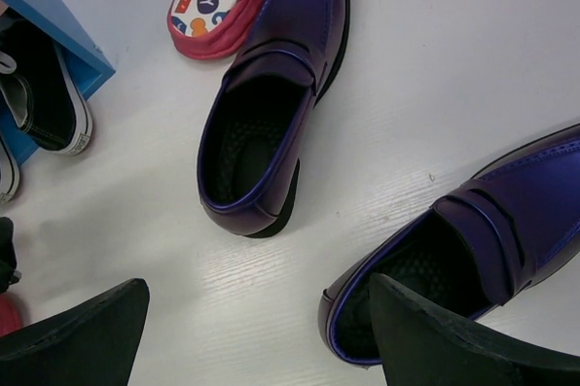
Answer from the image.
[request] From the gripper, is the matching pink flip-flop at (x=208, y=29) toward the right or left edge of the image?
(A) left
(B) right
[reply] A
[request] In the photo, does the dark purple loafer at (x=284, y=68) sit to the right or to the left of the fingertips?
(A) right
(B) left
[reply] A
